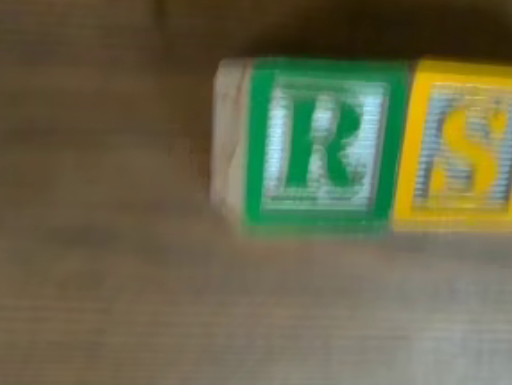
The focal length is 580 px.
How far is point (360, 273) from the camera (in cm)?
15.7
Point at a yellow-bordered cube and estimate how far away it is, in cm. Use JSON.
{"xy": [478, 102], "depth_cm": 11.5}
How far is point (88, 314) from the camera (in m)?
0.145
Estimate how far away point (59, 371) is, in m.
0.149
